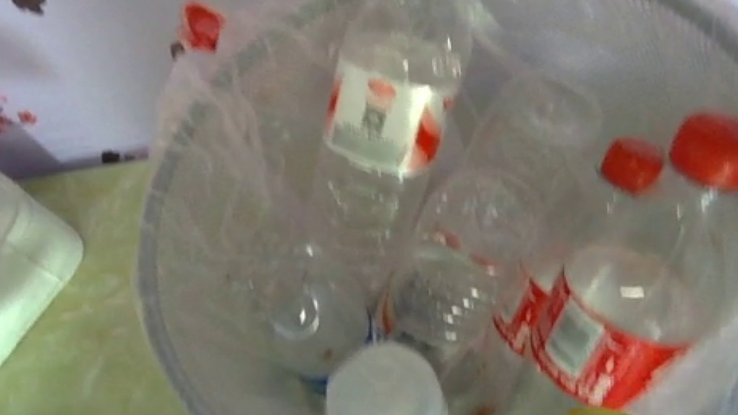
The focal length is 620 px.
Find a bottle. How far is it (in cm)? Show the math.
Position in the image: (404, 55)
Opposite edges: (336, 76), (445, 112)
Span in the image = √((445 − 336)² + (112 − 76)²) = 115 px
Actual span ≈ 5.7 cm
Distance from the camera = focal length × actual span ÷ span in the image = 620 × 5.7 ÷ 115 = 30.7 cm
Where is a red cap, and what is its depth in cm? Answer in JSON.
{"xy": [719, 152], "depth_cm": 22.3}
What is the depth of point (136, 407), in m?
0.550
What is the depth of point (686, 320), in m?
0.248
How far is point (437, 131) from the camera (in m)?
0.315
